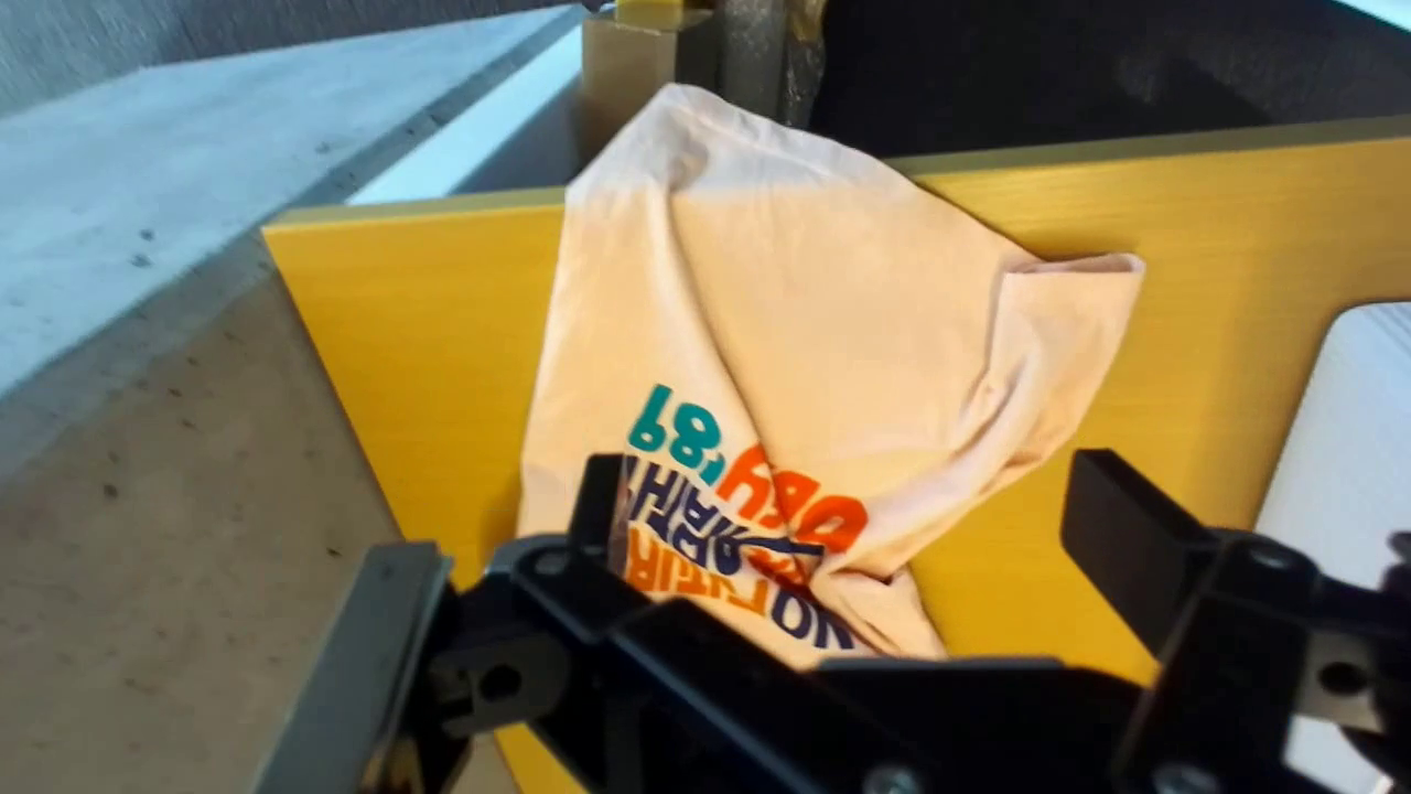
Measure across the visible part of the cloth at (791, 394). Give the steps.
True span: about 29.0 cm
Edge pixels: (551, 302), (1013, 480)
Span in pixels = sqrt((1013 - 551)^2 + (480 - 302)^2) = 495 px
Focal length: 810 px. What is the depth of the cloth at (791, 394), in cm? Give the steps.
Distance from the camera = focal length * true span / span in pixels = 810 * 29.0 / 495 = 47.5 cm
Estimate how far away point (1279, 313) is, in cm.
40.0
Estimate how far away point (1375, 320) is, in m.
0.376
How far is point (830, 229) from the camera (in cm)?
41.7
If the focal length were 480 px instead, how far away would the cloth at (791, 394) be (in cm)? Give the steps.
Distance from the camera = focal length * true span / span in pixels = 480 * 29.0 / 495 = 28.1 cm
